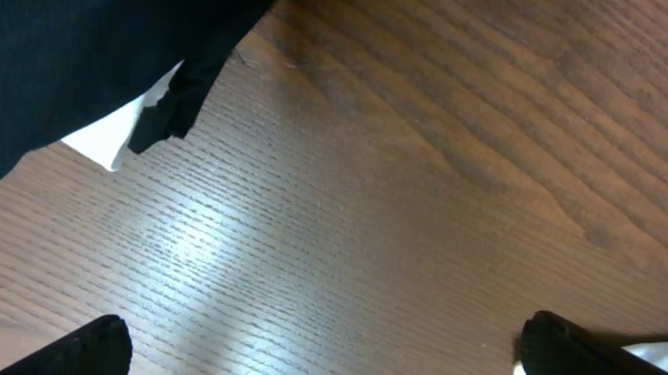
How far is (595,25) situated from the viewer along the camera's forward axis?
204 mm

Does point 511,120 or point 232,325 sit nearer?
point 511,120

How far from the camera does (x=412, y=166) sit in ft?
0.71

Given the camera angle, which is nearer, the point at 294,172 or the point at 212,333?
the point at 294,172

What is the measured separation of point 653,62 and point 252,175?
210mm

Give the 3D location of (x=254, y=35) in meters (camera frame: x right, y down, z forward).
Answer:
(-0.037, -0.071, 0.196)

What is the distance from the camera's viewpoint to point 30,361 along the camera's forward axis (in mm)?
67

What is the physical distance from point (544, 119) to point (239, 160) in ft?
0.52

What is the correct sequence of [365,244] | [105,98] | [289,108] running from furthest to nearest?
[365,244]
[289,108]
[105,98]

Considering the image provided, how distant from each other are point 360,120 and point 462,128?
0.05 metres

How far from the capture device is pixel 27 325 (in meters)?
0.23

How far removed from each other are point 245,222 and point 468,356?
15.5 cm

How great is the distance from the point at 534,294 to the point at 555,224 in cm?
4.3

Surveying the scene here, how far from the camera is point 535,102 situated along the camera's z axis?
213mm

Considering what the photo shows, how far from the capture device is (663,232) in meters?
0.24

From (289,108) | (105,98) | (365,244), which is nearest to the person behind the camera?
(105,98)

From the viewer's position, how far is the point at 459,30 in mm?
201

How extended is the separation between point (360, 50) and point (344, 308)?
0.14 metres

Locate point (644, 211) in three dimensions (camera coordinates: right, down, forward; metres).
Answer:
(0.172, 0.014, 0.233)

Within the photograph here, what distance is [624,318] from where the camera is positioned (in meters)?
0.25

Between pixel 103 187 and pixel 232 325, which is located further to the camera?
pixel 232 325

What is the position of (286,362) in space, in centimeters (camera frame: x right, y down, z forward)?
(-2.8, 10.3, 24.5)

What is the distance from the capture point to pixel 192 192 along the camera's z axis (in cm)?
21.4
